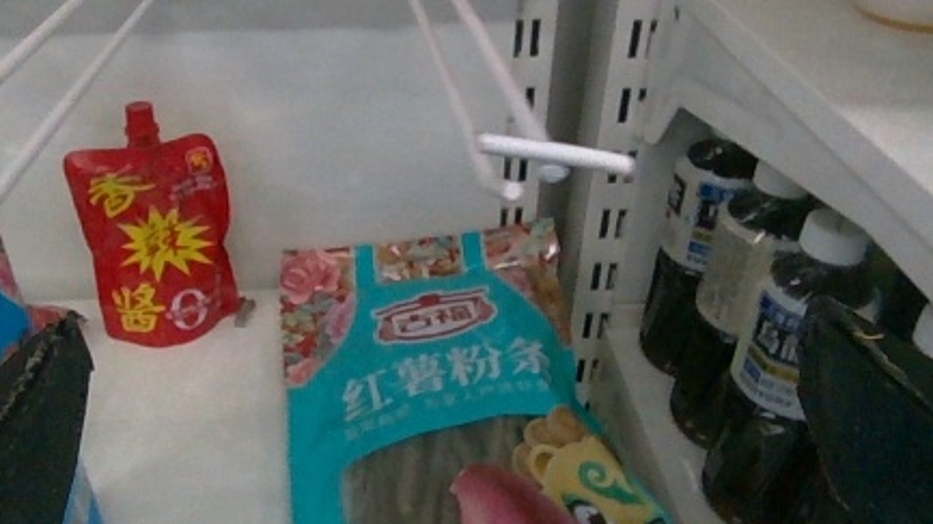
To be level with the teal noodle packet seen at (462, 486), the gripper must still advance 214 millimeters.
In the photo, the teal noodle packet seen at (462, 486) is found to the right of the gripper.
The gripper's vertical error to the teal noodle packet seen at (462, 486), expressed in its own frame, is 289 millimeters down.
